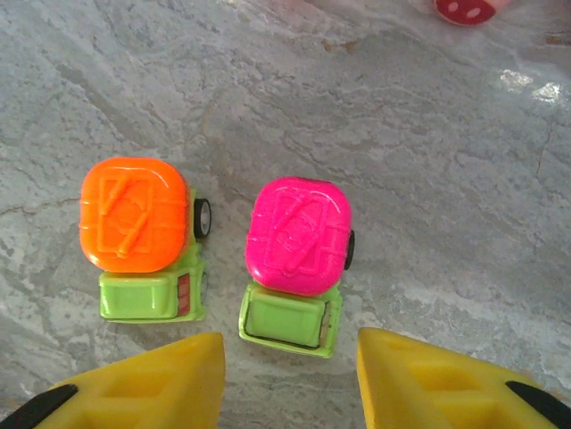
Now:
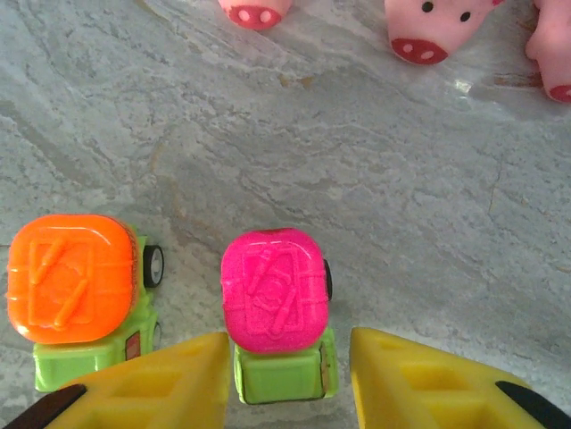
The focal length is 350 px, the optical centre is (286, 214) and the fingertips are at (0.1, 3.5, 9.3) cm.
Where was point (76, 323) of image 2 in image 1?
[137, 252]
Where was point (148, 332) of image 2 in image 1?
[197, 277]
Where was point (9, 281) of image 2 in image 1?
[81, 212]
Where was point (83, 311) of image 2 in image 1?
[143, 242]
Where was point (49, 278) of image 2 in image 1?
[115, 210]
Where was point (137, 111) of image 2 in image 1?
[190, 77]
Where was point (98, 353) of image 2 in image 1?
[155, 284]
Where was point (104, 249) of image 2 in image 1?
[162, 187]
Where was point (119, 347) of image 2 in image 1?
[173, 282]
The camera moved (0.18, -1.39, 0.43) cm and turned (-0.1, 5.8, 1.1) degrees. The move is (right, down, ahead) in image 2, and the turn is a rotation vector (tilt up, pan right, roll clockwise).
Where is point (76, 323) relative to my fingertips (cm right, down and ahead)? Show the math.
Match in image 1: (137, 252)
Lens distortion: small
Corrected for the turn = (137, 252) rotated by (0.1, -5.8, -1.1) degrees = (94, 257)
Shift in y = 257 − 323 = -66 px
Pixels from centre = 257 − 214 = 43 px
Depth = (focal length × move down − pixels from centre × move ahead) / shift = (350 × (-1.39) − 43 × 0.43) / (-66) = (-486.5 − 18.49) / (-66) = -504.99 / (-66) = 7.7 cm
Right of the camera = (x − centre x) × depth / focal length = (76 − 286) × 7.7 / 350 = -4.6 cm
Down from the camera = (y − centre y) × depth / focal length = (323 − 214) × 7.7 / 350 = 2.4 cm
Offset = (right, down, depth) − fingertips = (-4.6, 2.4, 7.7) − (0.1, 3.5, 9.3) = (-4.7, -1.1, -1.6) cm
Between the fingers? no
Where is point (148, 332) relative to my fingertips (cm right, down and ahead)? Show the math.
Match in image 1: (197, 277)
Lens distortion: small
Corrected for the turn = (197, 277) rotated by (0.1, -5.8, -1.1) degrees = (159, 280)
Shift in y = 280 − 332 = -52 px
Pixels from centre = 280 − 214 = 66 px
Depth = (focal length × move down − pixels from centre × move ahead) / shift = (350 × (-1.39) − 66 × 0.43) / (-52) = (-486.5 − 28.38) / (-52) = -514.88 / (-52) = 9.9 cm
Right of the camera = (x − centre x) × depth / focal length = (148 − 286) × 9.9 / 350 = -3.9 cm
Down from the camera = (y − centre y) × depth / focal length = (332 − 214) × 9.9 / 350 = 3.3 cm
Offset = (right, down, depth) − fingertips = (-3.9, 3.3, 9.9) − (0.1, 3.5, 9.3) = (-4.0, -0.2, 0.6) cm
Between the fingers? maybe
